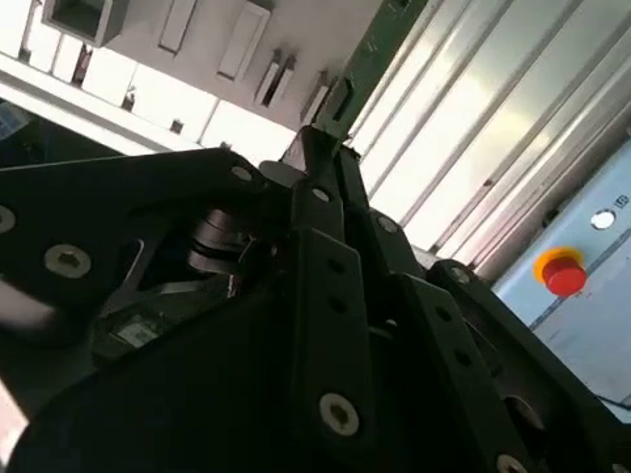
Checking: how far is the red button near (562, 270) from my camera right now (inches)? Depth: 15.0in.
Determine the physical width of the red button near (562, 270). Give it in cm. About 3.0cm.
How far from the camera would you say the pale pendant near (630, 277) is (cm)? 40.9cm, roughly.
